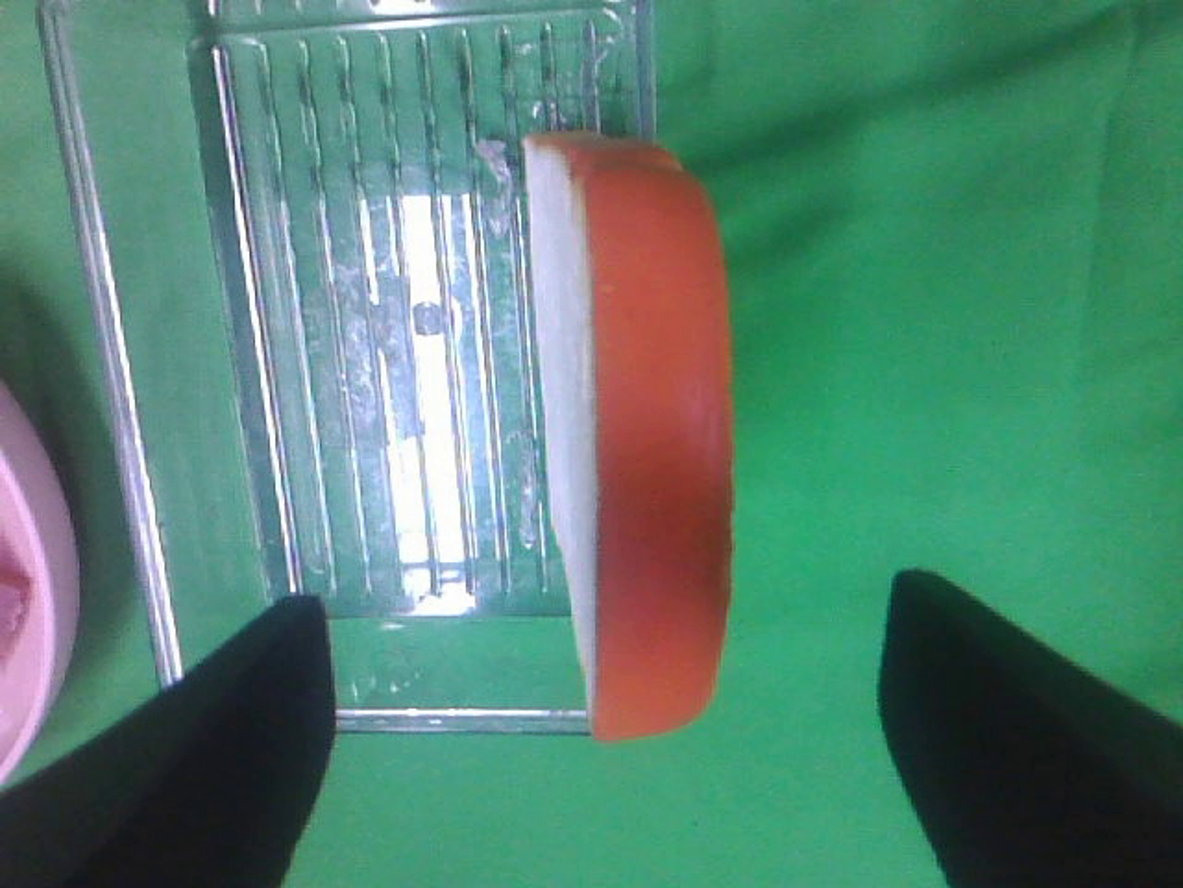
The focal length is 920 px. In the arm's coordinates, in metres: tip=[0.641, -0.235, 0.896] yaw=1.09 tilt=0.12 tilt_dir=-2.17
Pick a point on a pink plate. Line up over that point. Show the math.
Pink plate: pixel (39, 555)
Spot straight below the gripper: (601, 601)
Offset right in the image: about -0.163 m
Offset up in the image: about -0.057 m (measured in the arm's xy plane; from this camera angle, the point appears above the landing spot)
Image right, in the arm's axes = (cos(yaw), sin(yaw)) = (cos(1.09), sin(1.09)) = (0.462, 0.887)
Image up, in the arm's axes = (-sin(yaw), cos(yaw)) = (-0.887, 0.462)
Move = offset right * image right + offset up * image up = -0.163 * (0.462, 0.887) + (-0.057) * (-0.887, 0.462) = (-0.025, -0.171) m
Target = tip + move = (0.641, -0.235) + (-0.025, -0.171) = (0.616, -0.406) m
Length of the move = sqrt((-0.025)^2 + (-0.171)^2) = 0.173 m
Already lined up (within 0.02 m)? 0.173 >= 0.02, so no
